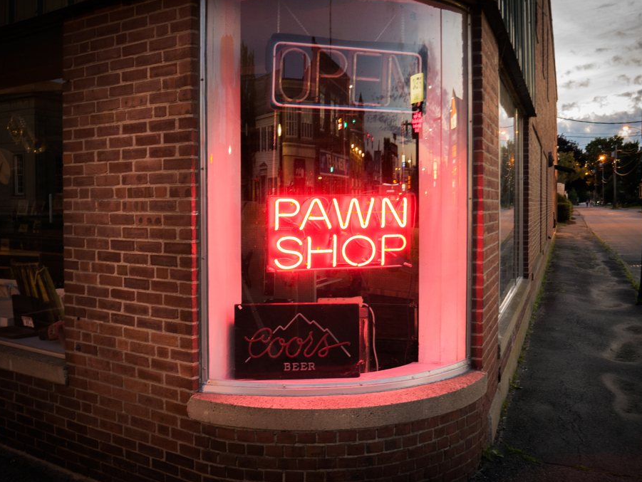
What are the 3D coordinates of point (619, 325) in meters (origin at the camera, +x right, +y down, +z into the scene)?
(4.28, 1.22, 7.33)

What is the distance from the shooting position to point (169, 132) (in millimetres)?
3006

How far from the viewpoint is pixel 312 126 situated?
3327mm

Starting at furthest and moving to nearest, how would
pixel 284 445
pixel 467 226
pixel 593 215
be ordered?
pixel 593 215
pixel 467 226
pixel 284 445

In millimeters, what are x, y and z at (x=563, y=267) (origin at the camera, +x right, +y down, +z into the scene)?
(6161, 671, 13016)

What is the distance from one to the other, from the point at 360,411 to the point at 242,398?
2.25 feet

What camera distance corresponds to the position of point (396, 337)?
3558mm

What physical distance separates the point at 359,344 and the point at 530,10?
18.2 feet

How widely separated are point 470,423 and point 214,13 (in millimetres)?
3002

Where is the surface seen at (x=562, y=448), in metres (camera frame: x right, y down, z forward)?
(1.81, 1.55, 3.83)

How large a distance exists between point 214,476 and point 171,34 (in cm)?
255

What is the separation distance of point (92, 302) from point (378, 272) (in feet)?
6.17

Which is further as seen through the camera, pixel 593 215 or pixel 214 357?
pixel 593 215

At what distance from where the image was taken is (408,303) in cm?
361

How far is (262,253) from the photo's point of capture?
3220mm

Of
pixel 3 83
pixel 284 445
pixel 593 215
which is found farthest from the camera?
pixel 593 215

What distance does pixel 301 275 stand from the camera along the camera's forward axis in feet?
10.7

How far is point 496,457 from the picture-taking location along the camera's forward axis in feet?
12.1

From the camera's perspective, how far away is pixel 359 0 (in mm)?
3148

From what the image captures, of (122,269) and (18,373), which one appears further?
(18,373)

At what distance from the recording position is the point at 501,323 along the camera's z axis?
5173mm

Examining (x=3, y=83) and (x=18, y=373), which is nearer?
(x=18, y=373)

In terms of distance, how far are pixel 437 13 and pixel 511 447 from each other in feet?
10.3
